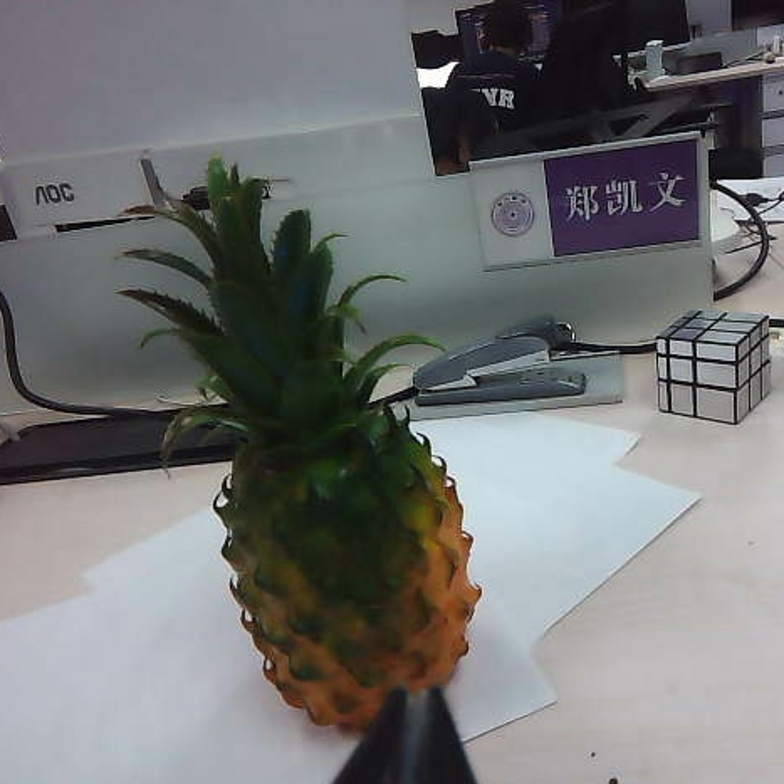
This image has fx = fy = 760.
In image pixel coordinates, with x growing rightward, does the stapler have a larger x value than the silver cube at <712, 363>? No
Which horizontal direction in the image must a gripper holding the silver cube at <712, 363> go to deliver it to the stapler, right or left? Left
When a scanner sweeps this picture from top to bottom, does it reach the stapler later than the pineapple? No
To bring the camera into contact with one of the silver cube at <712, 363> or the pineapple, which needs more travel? The silver cube
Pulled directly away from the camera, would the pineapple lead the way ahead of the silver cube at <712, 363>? No
